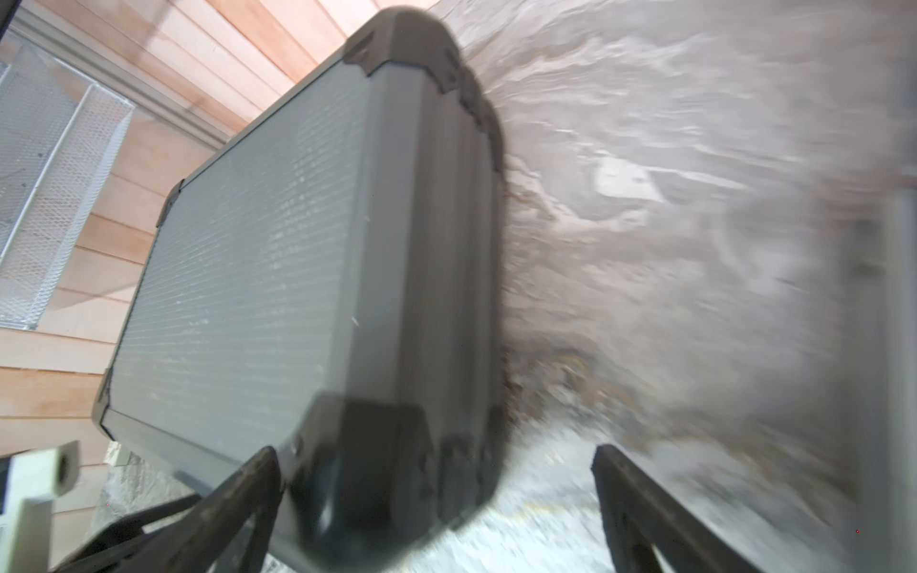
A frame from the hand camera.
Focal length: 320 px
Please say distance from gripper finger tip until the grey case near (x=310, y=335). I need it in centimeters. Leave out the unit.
6
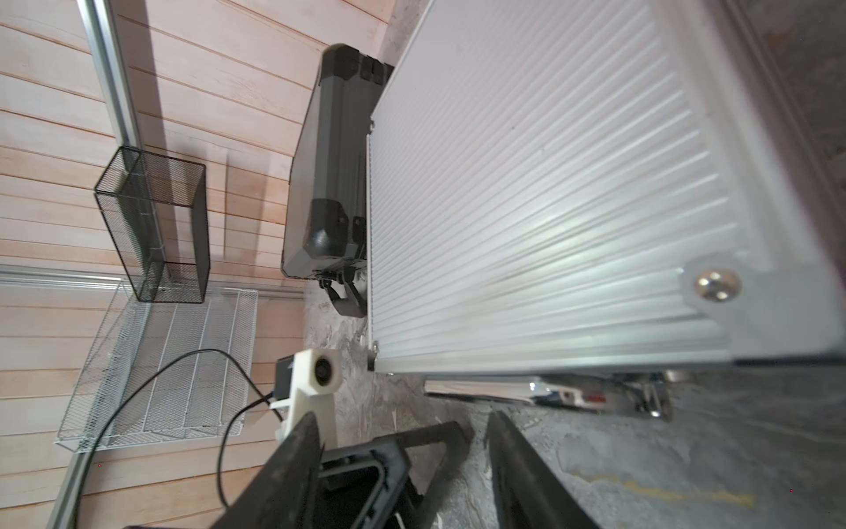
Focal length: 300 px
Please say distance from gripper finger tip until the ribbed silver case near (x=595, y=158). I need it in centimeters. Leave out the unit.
9
